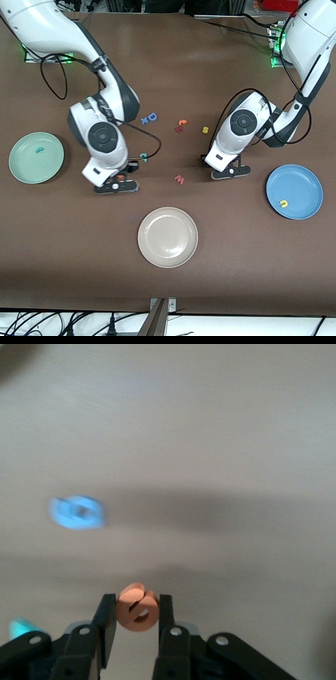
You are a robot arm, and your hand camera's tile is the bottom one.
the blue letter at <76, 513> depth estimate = 0.206 m
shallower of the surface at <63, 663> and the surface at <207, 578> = the surface at <63, 663>
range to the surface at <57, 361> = 0.187 m
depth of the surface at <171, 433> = 0.207 m
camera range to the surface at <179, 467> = 0.213 m
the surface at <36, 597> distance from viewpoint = 0.223 m
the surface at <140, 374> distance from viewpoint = 0.195 m
